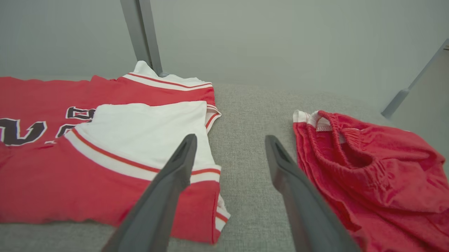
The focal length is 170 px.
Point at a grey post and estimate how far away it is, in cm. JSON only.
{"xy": [142, 35], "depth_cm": 50.8}
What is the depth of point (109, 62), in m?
0.55
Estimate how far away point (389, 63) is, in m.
0.58
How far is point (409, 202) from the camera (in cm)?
12.9
